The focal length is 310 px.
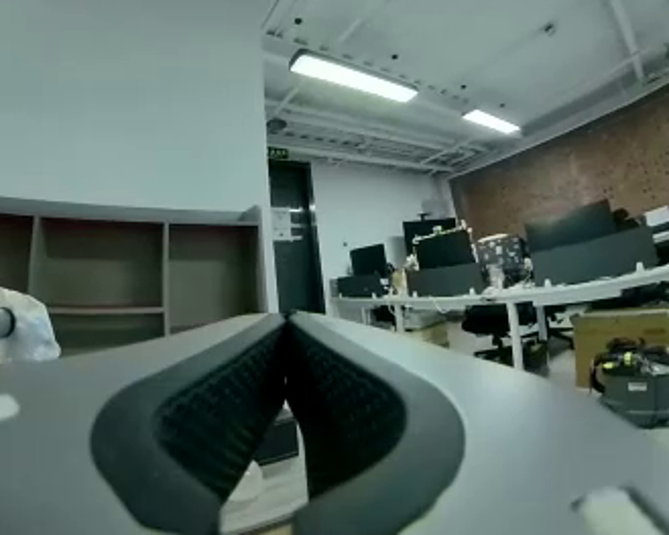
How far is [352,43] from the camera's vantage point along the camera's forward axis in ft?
6.72

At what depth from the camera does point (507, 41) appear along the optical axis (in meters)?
2.19

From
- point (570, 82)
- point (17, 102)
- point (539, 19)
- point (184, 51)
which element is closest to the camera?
point (17, 102)

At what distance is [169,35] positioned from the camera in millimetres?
781

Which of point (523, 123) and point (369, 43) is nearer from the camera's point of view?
point (369, 43)

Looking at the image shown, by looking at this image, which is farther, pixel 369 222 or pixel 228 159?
pixel 369 222

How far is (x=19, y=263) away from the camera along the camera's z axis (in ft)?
1.80

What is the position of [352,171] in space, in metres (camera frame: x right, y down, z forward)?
(0.296, -1.412, 4.479)

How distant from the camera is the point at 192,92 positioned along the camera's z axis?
2.746ft

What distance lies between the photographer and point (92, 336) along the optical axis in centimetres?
66.1

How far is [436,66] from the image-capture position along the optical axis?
250.5 centimetres

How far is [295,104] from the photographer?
2.71 metres

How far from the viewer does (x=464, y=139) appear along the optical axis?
4288 mm

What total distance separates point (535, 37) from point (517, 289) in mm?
2314

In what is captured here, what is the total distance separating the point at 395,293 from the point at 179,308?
105.05 inches

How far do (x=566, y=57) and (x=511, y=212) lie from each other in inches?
97.92

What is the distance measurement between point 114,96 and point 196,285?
0.64 meters

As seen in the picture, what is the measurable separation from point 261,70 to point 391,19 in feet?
5.13

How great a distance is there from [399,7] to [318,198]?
2708 mm

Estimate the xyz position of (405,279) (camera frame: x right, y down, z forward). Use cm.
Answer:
(68.1, 12.9, 303.8)

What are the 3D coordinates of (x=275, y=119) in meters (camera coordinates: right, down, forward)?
(-0.533, -1.349, 2.558)

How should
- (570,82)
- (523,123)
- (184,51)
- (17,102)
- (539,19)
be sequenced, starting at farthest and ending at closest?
(523,123), (570,82), (539,19), (184,51), (17,102)
